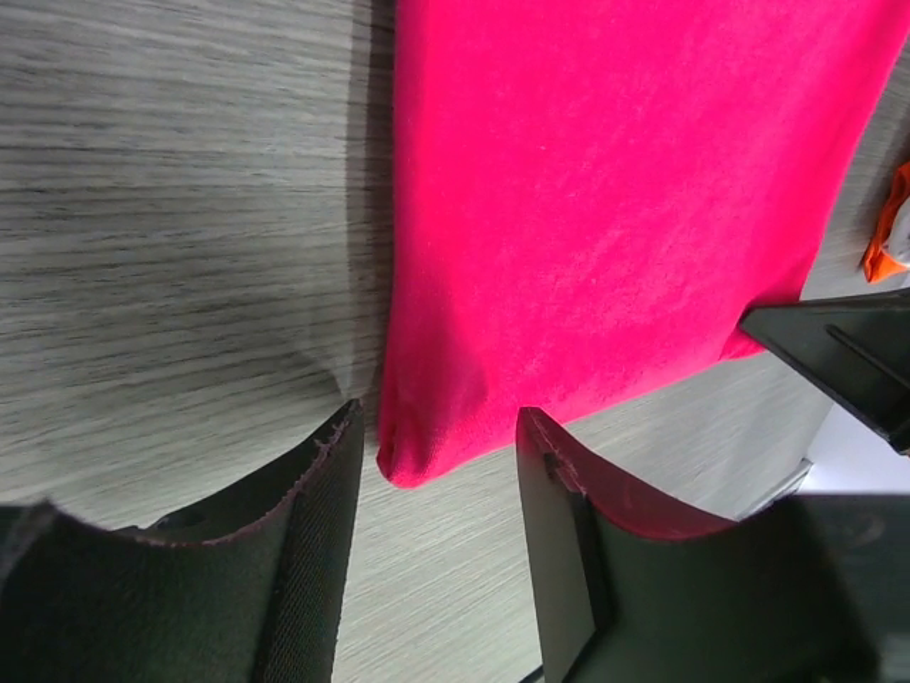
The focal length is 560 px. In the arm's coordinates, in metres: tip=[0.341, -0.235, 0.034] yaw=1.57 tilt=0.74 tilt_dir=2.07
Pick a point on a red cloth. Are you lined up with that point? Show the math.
Red cloth: pixel (620, 170)
Spot straight below the gripper: (428, 400)
Offset right in the picture: about 0.075 m
Offset up in the picture: about 0.051 m
Picture right, in the arm's axes = (cos(yaw), sin(yaw)) = (cos(1.57), sin(1.57)) = (0.001, 1.000)
Picture up, in the arm's axes = (-sin(yaw), cos(yaw)) = (-1.000, 0.001)
Move = offset right * picture right + offset up * picture up = 0.075 * (0.001, 1.000) + 0.051 * (-1.000, 0.001) = (-0.051, 0.075) m
New position = tip + move = (0.341, -0.235) + (-0.051, 0.075) = (0.290, -0.160) m
Length of the move = sqrt((-0.051)^2 + 0.075^2) = 0.091 m
Lined up (within 0.02 m)? 0.091 >= 0.02, so no
